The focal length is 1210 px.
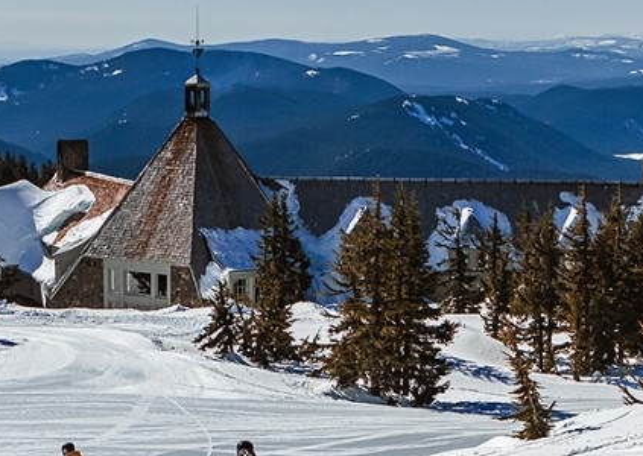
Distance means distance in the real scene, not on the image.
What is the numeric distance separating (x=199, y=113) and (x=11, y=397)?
3131 centimetres

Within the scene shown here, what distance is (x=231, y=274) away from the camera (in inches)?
2061

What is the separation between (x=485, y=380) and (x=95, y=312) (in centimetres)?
1578

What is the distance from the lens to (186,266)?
52748 mm

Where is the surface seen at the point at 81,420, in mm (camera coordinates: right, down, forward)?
(-5265, 4209, 26109)

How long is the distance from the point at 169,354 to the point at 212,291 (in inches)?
594

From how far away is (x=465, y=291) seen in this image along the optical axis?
5804 centimetres

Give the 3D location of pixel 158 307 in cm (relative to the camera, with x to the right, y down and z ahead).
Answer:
(-718, 352, 5301)

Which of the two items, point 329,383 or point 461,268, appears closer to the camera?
point 329,383

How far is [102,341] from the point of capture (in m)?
36.9

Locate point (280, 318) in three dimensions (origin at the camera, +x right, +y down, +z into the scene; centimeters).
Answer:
(-129, 285, 3790)

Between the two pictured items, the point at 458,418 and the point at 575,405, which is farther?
the point at 575,405

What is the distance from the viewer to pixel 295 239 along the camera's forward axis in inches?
2173

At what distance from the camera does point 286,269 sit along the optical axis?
172 ft

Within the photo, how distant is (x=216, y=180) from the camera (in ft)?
185

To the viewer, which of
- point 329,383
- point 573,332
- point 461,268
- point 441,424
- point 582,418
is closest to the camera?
point 582,418

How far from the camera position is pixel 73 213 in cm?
6627

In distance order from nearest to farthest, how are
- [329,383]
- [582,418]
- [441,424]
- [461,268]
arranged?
1. [582,418]
2. [441,424]
3. [329,383]
4. [461,268]

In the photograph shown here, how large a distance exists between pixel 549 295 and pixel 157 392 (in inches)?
868

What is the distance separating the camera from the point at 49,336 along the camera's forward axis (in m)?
37.8

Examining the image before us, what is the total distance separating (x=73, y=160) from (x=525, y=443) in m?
58.6

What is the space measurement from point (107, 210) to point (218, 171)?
32.4 ft

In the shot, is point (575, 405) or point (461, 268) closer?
point (575, 405)
